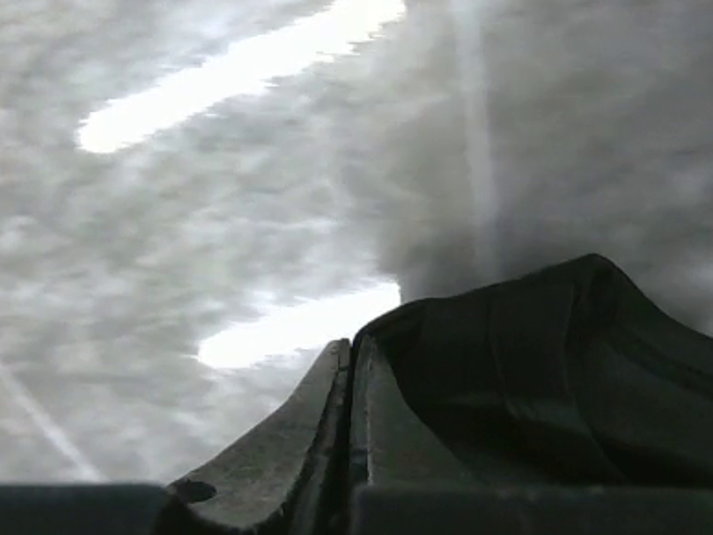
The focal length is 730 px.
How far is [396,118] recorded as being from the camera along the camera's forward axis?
0.494ft

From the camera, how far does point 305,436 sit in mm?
94

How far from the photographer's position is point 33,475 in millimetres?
224

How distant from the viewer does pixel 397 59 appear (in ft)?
0.477

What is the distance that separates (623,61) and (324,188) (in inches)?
2.64

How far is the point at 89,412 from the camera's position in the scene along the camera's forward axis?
8.17 inches

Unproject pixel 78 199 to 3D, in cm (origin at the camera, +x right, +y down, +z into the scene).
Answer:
(-6.7, -1.6, 17.7)

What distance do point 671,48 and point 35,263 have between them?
158mm

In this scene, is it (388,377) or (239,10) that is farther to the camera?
(239,10)

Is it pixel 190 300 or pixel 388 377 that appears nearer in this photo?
pixel 388 377

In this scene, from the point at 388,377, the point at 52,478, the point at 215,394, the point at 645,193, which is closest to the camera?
the point at 388,377

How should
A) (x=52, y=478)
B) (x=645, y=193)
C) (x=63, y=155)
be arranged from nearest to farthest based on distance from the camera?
(x=645, y=193) < (x=63, y=155) < (x=52, y=478)

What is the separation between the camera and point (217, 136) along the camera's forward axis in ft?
0.530

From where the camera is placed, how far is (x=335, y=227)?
0.540 feet

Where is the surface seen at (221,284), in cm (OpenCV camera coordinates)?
(-3.3, 0.4, 17.8)

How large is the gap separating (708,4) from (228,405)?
14.6 cm

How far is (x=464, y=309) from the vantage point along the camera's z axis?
164 mm

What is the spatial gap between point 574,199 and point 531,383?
0.043m

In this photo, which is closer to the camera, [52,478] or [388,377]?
[388,377]

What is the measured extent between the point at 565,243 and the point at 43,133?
0.122 m

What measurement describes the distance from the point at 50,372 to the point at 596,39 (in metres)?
0.165

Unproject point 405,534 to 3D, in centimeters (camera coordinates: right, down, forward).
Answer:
(0.2, 1.2, 3.2)

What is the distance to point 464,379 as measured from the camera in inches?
6.52
